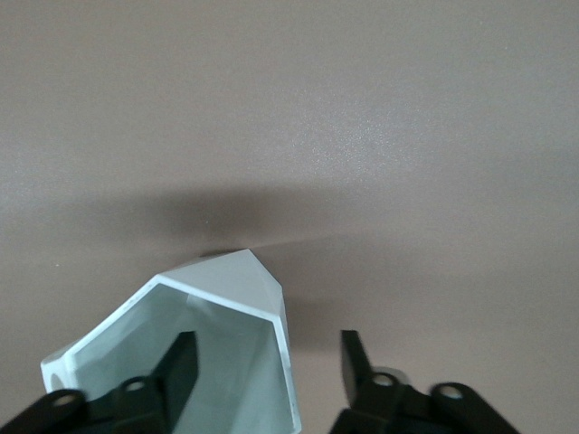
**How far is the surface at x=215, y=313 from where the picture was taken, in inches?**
8.7

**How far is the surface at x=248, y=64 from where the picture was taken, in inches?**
8.2

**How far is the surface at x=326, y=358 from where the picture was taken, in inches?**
9.1

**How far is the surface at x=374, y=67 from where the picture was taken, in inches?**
8.2

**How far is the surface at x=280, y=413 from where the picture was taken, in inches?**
5.8

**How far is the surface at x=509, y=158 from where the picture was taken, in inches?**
8.4

